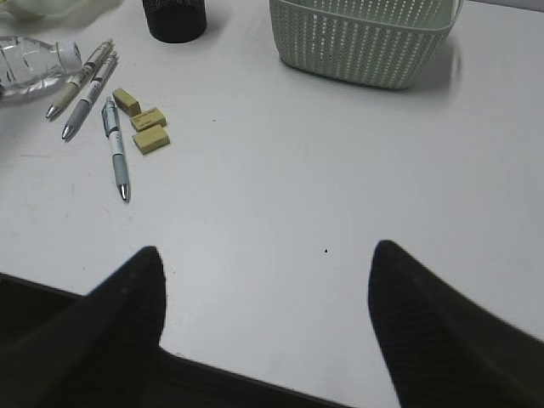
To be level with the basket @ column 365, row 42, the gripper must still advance 36 cm.
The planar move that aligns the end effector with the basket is 11 cm to the right and 3 cm up.
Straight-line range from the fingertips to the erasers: 35 cm.
